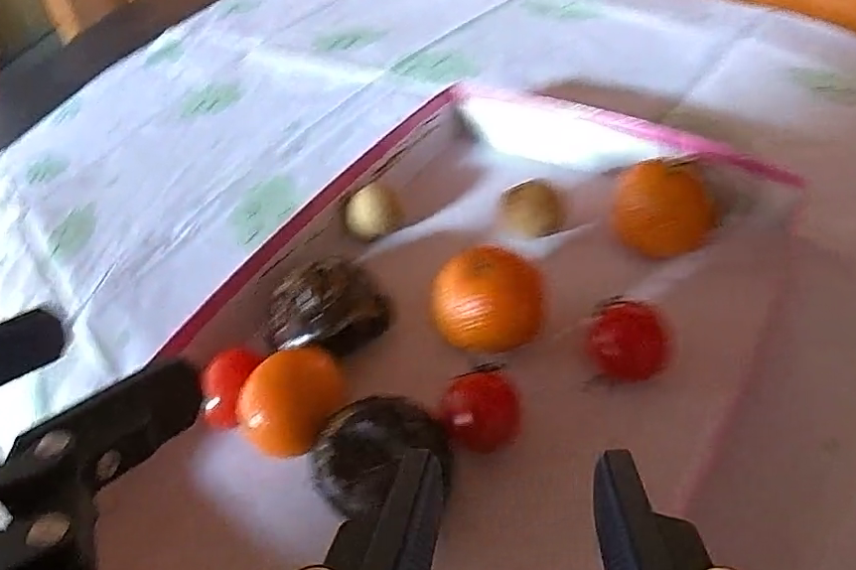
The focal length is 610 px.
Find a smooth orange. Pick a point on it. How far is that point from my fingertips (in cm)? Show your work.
Where the fingertips would meet: at (522, 473), depth ≈ 12.9 cm
Smooth orange: at (664, 213), depth ≈ 23.5 cm
Ahead = object depth − fingertip depth = 23.5 − 12.9 = 10.6 cm
Right of the fingertips ≈ 5.7 cm
Down from the fingertips ≈ -7.2 cm
Straight-line distance = √(ahead² + right² + down²) = √(10.6² + 5.7² + (-7.2)²) = 14.0 cm
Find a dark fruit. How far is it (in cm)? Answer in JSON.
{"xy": [360, 446], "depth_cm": 17.7}
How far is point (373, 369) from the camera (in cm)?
22.9
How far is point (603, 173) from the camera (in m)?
0.29
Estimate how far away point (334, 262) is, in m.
0.23
